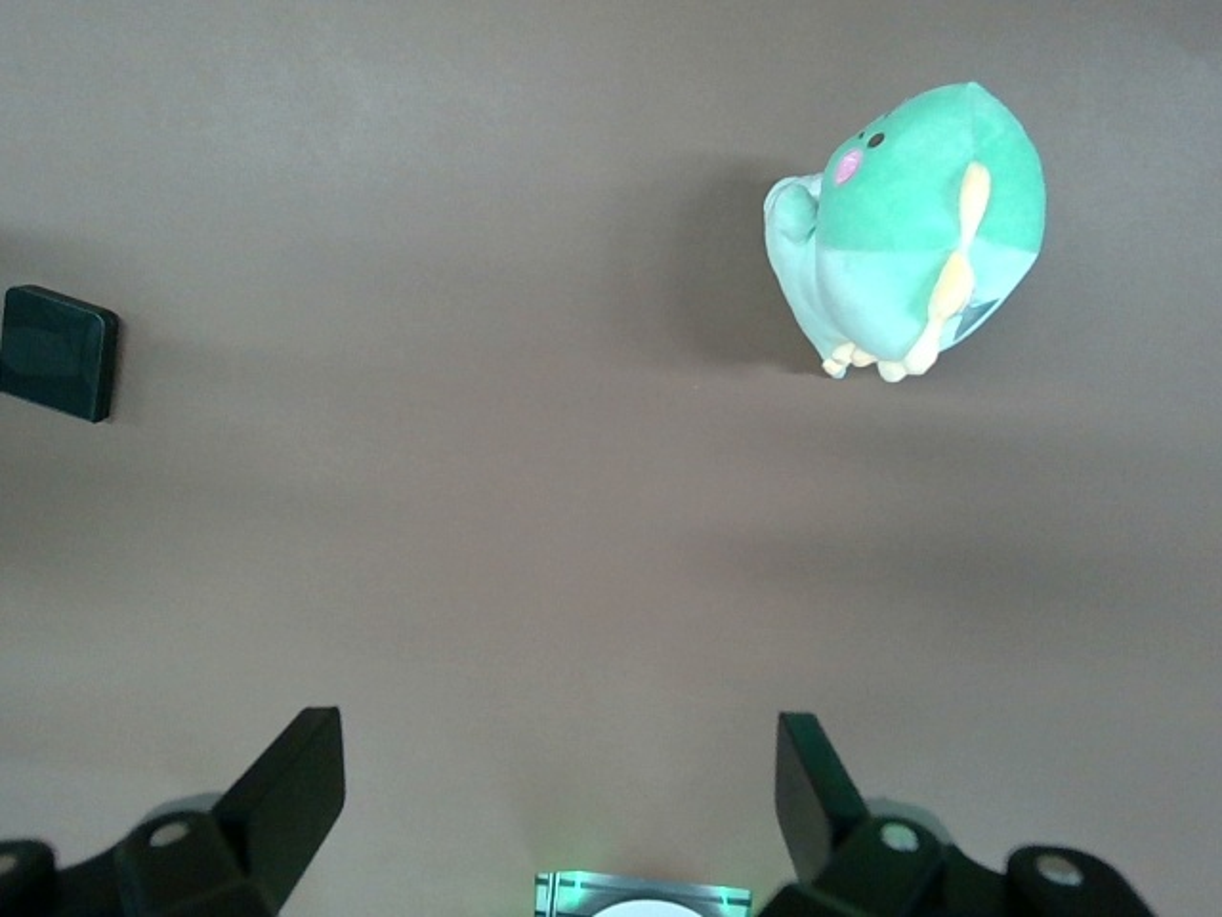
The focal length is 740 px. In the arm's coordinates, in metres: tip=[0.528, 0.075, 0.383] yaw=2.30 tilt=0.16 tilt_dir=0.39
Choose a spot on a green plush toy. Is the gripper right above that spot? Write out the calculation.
Green plush toy: pixel (902, 247)
Going straight down, the gripper lands at: (623, 403)
Gap right in the picture ≈ 0.133 m
Gap up in the picture ≈ 0.105 m
Picture right, in the arm's axes = (cos(yaw), sin(yaw)) = (cos(2.30), sin(2.30)) = (-0.666, 0.746)
Picture up, in the arm's axes = (-sin(yaw), cos(yaw)) = (-0.746, -0.666)
Move = gap right × picture right + gap up × picture up = 0.133 × (-0.666, 0.746) + 0.105 × (-0.746, -0.666) = (-0.167, 0.029) m
Goal = tip + move = (0.528, 0.075) + (-0.167, 0.029) = (0.361, 0.104) m
Distance to move = √((-0.167)² + 0.029²) = 0.169 m
Lined up (within 0.02 m)? 0.169 ≥ 0.02, so no
